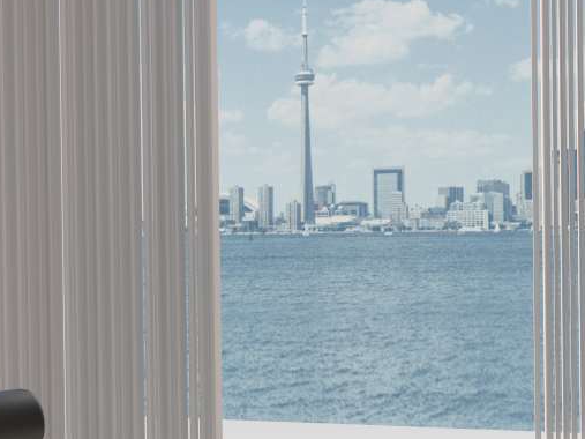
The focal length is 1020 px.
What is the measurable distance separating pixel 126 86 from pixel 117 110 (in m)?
0.07

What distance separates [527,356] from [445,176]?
19.4 ft

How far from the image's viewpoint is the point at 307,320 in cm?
3243

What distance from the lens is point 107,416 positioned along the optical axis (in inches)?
103

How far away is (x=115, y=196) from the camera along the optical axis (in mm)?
2632

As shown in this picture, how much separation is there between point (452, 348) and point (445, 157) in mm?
5801

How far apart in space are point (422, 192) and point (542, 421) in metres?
7.70

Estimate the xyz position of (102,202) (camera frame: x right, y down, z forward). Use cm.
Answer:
(-49, -4, 260)

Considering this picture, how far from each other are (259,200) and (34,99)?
3028cm

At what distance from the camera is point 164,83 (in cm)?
265

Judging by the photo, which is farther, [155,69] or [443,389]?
[443,389]

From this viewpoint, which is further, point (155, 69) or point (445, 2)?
point (445, 2)

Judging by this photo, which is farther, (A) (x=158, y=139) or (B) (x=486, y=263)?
(B) (x=486, y=263)

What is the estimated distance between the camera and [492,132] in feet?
103

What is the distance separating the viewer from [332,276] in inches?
1272

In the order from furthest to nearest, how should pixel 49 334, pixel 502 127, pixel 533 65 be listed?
pixel 502 127 > pixel 533 65 > pixel 49 334

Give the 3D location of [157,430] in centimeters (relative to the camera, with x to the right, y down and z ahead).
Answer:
(-35, 55, 262)

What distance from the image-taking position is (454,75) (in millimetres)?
31580

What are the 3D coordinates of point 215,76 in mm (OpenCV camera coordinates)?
(-206, -377, 2716)

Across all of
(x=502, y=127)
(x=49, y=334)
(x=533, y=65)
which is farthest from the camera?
(x=502, y=127)

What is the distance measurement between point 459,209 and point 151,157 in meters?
29.3

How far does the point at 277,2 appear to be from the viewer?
32.8 meters

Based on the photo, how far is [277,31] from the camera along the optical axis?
32.8m
